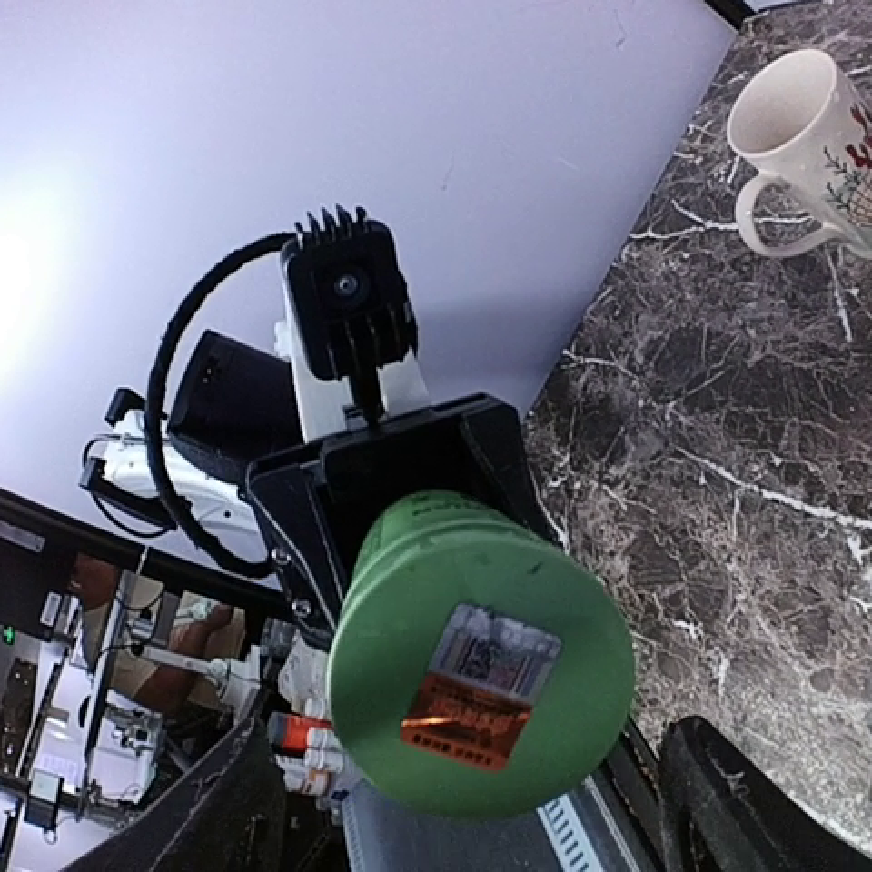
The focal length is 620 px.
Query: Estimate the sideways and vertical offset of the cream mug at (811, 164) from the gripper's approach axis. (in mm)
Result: Right: 204 millimeters, up: 101 millimeters.
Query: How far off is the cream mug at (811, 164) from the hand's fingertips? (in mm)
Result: 370 millimeters.
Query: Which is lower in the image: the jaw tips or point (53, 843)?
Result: Point (53, 843).
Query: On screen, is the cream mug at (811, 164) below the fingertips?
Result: No.
